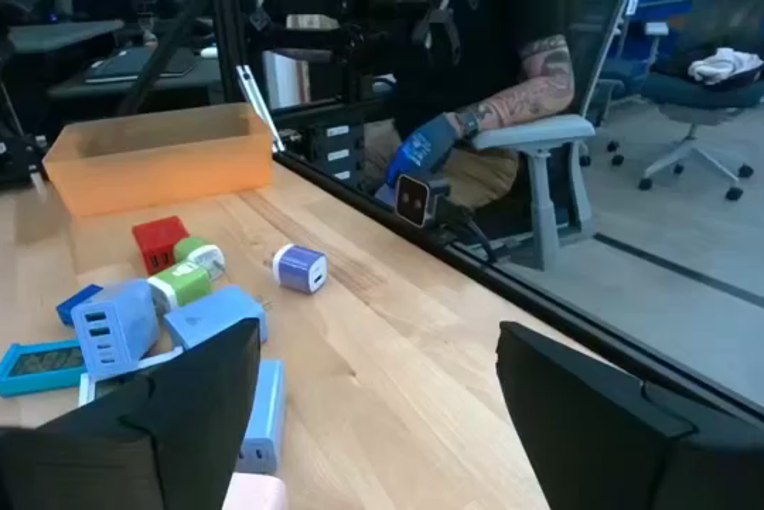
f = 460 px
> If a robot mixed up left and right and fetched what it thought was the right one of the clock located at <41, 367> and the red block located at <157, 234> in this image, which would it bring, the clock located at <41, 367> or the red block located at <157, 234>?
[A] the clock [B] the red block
A
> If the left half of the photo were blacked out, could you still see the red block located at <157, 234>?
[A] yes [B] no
B
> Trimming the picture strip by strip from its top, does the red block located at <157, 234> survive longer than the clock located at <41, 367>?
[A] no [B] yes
A
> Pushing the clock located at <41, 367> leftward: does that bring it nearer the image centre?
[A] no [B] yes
A
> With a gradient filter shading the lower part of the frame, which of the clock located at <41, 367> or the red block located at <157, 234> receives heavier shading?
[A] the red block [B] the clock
B
